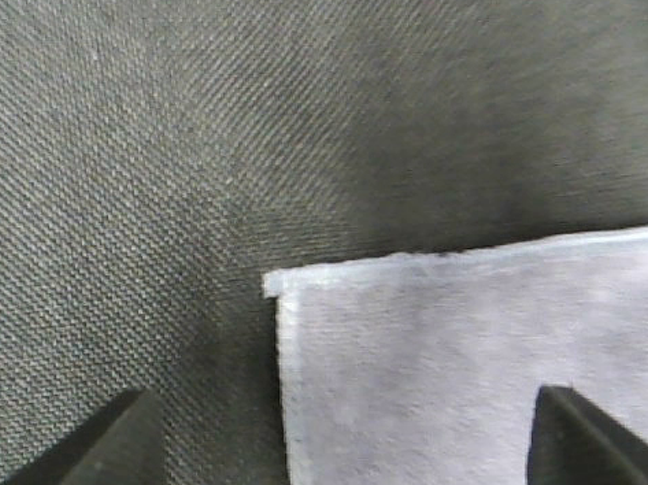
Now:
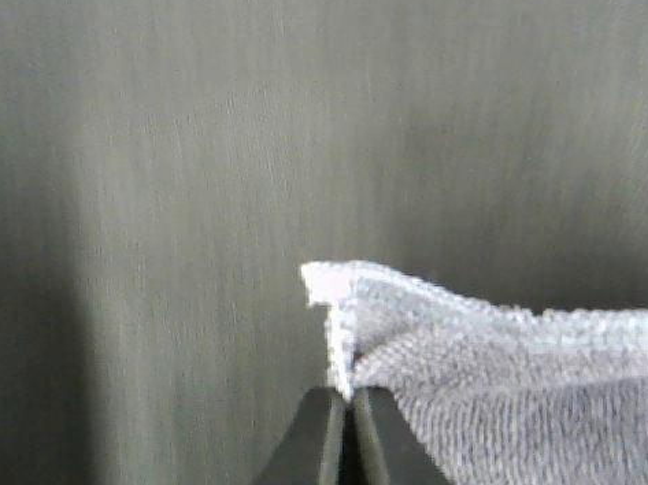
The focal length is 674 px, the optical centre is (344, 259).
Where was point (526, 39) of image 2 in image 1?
out of view
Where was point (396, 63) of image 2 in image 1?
out of view
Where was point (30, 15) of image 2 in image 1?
out of view
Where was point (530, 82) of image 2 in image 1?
out of view
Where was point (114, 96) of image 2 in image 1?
out of view
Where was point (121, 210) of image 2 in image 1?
out of view
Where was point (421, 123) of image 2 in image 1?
out of view
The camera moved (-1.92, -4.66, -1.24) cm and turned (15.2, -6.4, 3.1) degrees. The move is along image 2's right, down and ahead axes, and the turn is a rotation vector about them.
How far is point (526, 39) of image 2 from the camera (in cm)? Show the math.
In image 1: out of view, so can't triangulate
Depth ≈ 22.6 cm
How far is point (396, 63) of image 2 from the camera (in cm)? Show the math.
In image 1: out of view, so can't triangulate
Depth ≈ 23.0 cm
